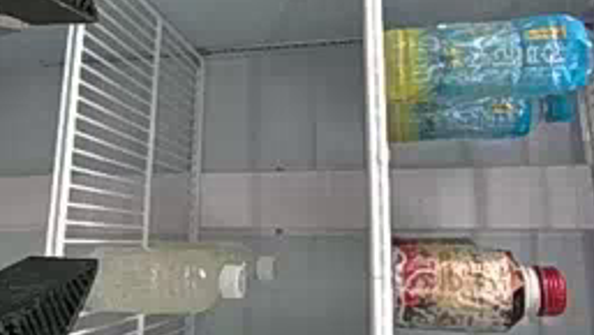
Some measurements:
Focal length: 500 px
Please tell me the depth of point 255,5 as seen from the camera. 63.0 cm, roughly.
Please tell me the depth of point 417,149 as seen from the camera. 74.2 cm, roughly.
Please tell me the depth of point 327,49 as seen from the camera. 78.1 cm, roughly.
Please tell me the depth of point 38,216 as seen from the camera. 80.9 cm, roughly.
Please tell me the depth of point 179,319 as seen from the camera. 74.2 cm, roughly.
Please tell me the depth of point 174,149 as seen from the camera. 78.2 cm, roughly.
